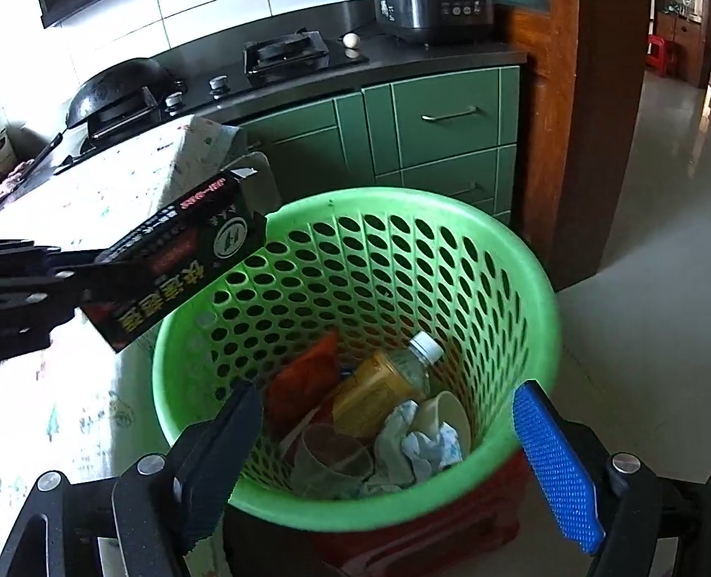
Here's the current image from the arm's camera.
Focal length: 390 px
### The point at 454,541 or the point at 682,417: which one is farther away from the camera?
A. the point at 454,541 B. the point at 682,417
B. the point at 682,417

### Which is farther away in this picture, the point at 244,0 or the point at 125,408?
A. the point at 244,0 B. the point at 125,408
A. the point at 244,0

### How far from the camera would you say the point at 570,431 is?
A. 56.3 centimetres B. 8.1 centimetres C. 29.5 centimetres D. 15.5 centimetres
B. 8.1 centimetres

### Say how far the point at 693,217 is from the point at 191,416.
A. 208.2 centimetres B. 324.1 centimetres
A. 208.2 centimetres

### Tell me the distance from the viewpoint to the point at 191,416.
A. 10.3 centimetres B. 22.4 centimetres C. 48.5 centimetres
B. 22.4 centimetres

### I want to know how far the point at 693,217 is from the camera.
A. 67.4 centimetres B. 132.5 centimetres
B. 132.5 centimetres

